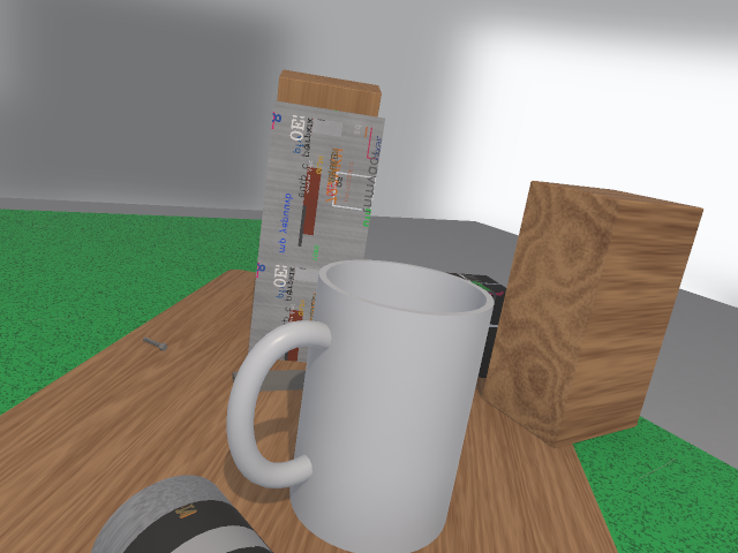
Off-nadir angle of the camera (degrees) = 75 deg
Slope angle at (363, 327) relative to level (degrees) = 90 deg
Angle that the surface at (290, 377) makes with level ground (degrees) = 0 deg
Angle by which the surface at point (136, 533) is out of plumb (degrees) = 51 deg
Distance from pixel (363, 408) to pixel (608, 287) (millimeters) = 172 millimetres
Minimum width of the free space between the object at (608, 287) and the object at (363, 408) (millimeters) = 93 millimetres
